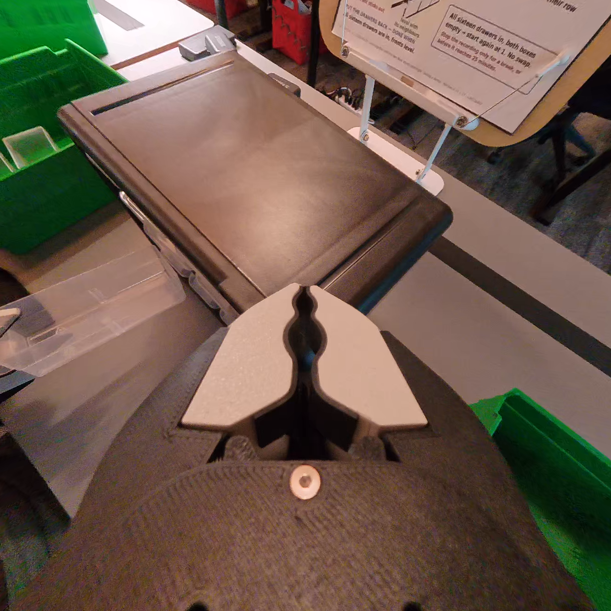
The instruction sheet located at (463,43) closer than the white stand located at (396,155)? Yes.
Pixel (364,193) closer than the pale counter located at (463,330)? Yes.
The black cabinet located at (251,178) closer than pixel (583,443)? Yes.
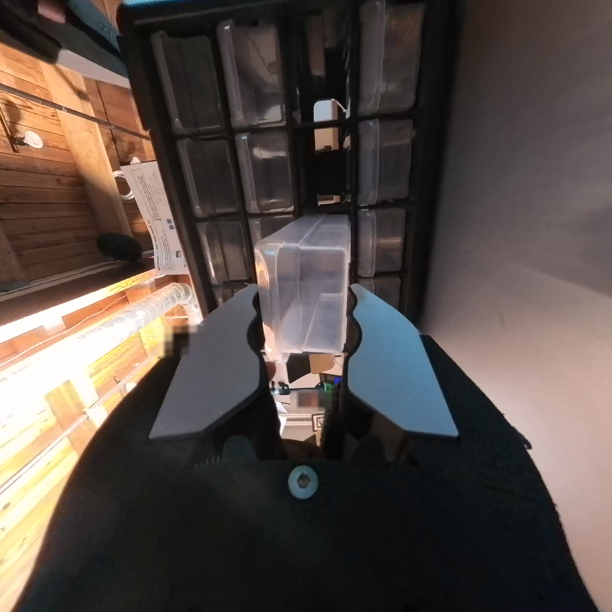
The pale table located at (529,231) closer than the printed sheet located at (155,215)? Yes.
The cabinet located at (427,132) closer than the drawer located at (303,288)? No.
Pixel (11,390) closer than pixel (595,34)? No.
